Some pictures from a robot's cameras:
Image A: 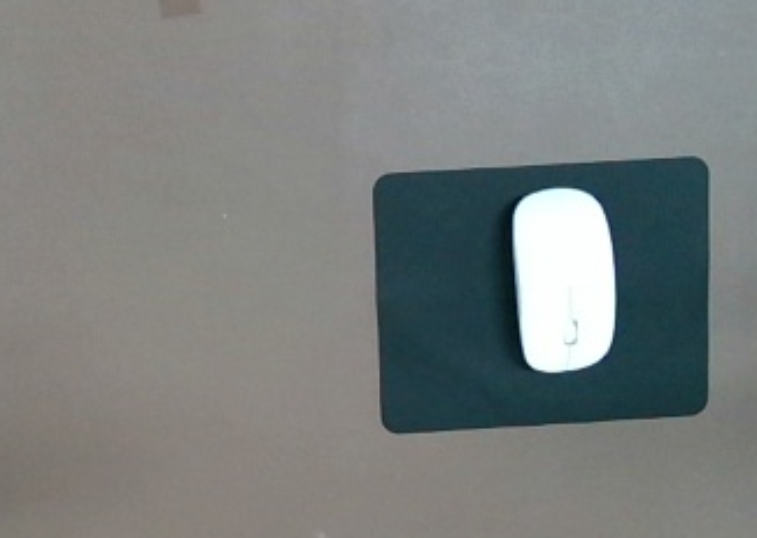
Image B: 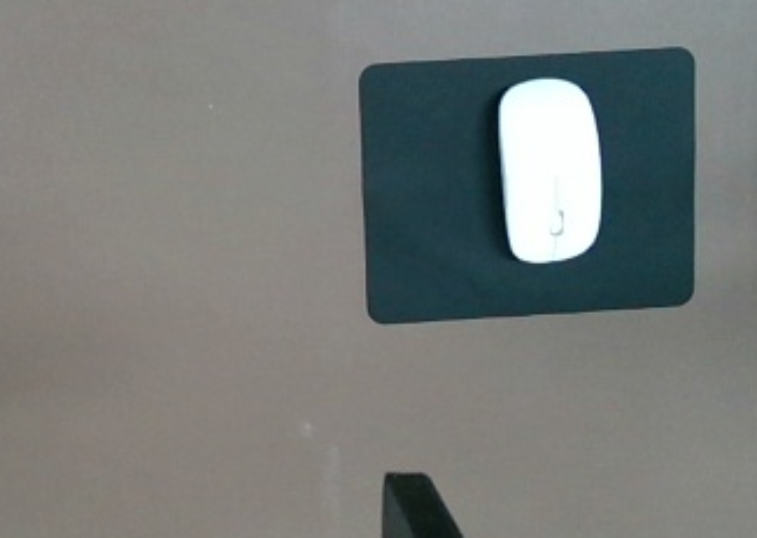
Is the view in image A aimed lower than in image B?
no

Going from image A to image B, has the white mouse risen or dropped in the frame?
risen

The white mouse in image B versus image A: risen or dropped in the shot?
risen

